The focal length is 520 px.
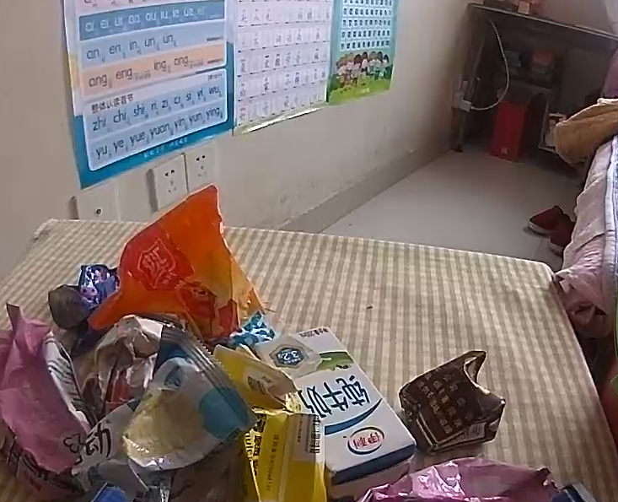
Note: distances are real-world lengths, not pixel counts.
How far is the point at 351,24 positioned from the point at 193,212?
122.6 centimetres

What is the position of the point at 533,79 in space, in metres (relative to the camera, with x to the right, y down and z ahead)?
(1.084, -0.894, 2.322)

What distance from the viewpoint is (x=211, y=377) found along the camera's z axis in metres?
0.23

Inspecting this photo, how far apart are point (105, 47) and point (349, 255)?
1.890ft

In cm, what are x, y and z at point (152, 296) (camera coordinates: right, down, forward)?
(-10.2, 2.7, 32.8)

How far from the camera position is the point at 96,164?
0.83 m

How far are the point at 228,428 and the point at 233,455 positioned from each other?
1.9 cm

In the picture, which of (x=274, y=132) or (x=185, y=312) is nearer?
(x=185, y=312)

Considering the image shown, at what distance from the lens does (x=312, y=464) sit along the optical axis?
0.746ft

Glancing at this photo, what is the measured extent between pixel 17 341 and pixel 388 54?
5.196 ft

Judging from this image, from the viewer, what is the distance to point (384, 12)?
1.51 metres

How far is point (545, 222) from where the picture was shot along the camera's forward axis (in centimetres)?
163.2

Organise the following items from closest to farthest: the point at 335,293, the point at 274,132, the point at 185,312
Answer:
the point at 185,312
the point at 335,293
the point at 274,132

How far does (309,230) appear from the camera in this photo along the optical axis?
1.51m

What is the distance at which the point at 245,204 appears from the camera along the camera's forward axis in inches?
48.59

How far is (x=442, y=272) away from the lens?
48.1 cm

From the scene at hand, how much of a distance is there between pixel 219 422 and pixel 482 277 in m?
0.34

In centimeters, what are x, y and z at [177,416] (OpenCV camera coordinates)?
(-6.0, 7.3, 22.0)

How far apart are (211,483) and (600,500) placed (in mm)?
229

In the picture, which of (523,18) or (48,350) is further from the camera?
(523,18)

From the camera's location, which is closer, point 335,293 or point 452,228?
point 335,293

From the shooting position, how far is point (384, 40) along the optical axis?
1570mm

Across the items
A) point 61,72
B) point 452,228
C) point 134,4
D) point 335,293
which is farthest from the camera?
point 452,228
